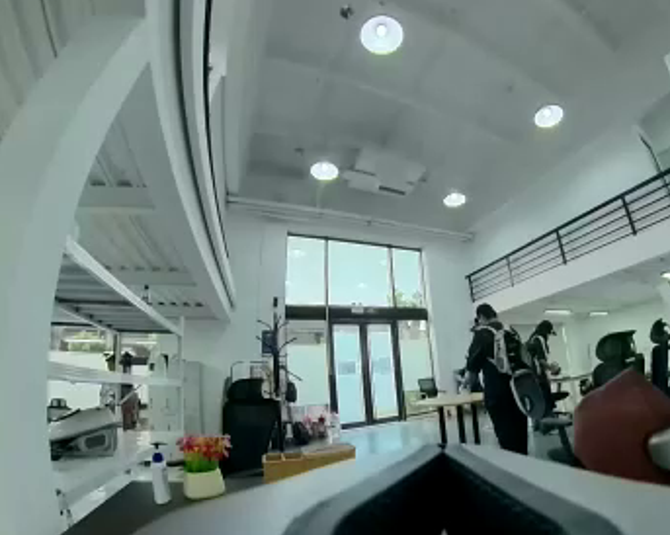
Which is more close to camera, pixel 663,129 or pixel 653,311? pixel 663,129
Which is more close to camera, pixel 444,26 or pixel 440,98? pixel 444,26
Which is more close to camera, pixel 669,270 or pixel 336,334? pixel 669,270
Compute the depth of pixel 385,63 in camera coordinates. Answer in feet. 13.5
